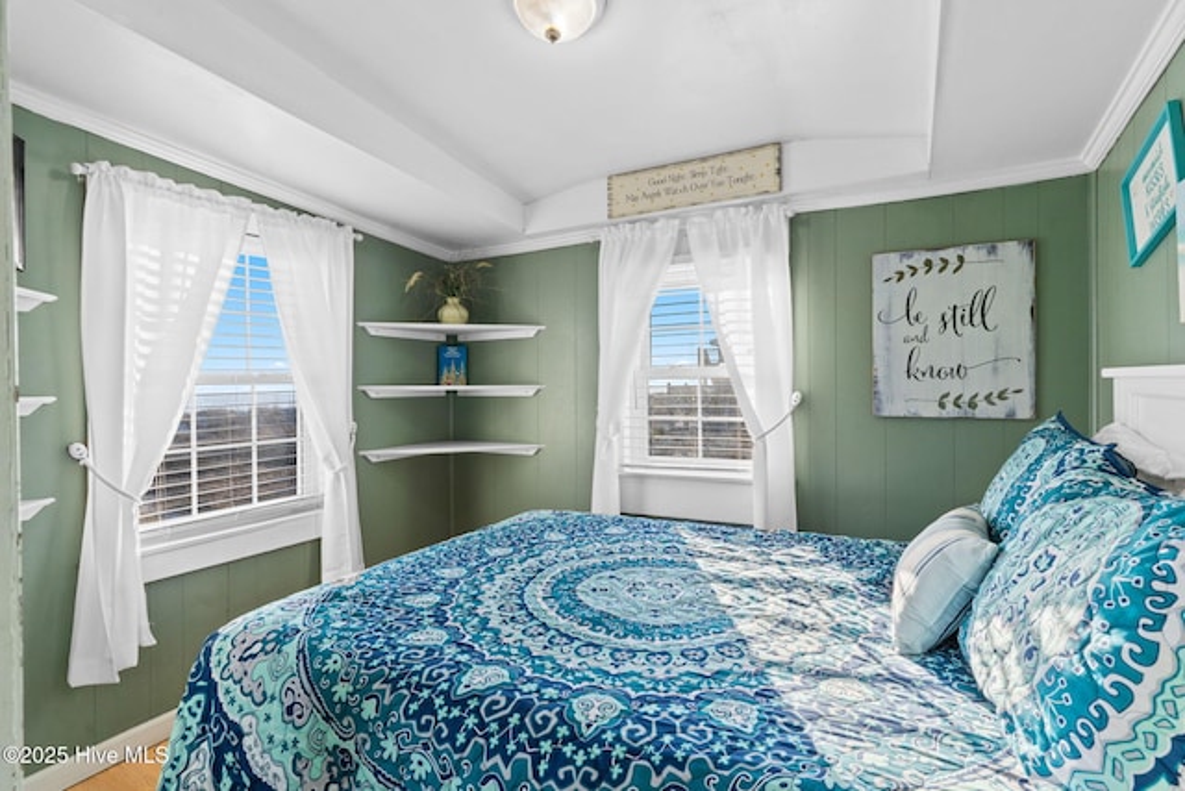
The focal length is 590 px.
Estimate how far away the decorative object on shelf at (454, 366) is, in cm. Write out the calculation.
Opposite edges: (452, 343), (452, 386)
True size ~ 27.2 cm
Apparent size = 386 - 343 = 43 px
Distance from the camera = focal length * true size / apparent size = 590 * 27.2 / 43 = 373.2 cm
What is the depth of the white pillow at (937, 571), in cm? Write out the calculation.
Opposite edges: (975, 507), (896, 649)
True size ~ 36.6 cm
Apparent size = sqrt((975 - 896)**2 + (649 - 507)**2) = 162 px
Distance from the camera = focal length * true size / apparent size = 590 * 36.6 / 162 = 133.3 cm
